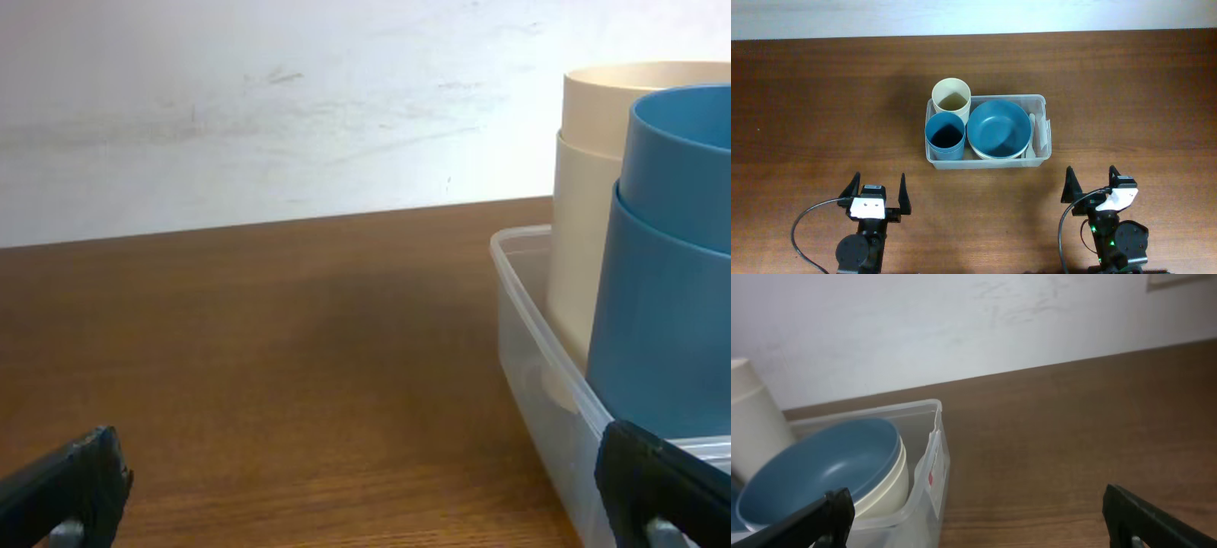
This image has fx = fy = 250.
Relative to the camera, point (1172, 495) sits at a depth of 26.2 cm.
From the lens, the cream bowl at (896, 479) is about 26.2 cm away.
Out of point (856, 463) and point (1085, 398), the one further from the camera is point (1085, 398).
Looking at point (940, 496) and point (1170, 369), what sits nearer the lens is point (940, 496).
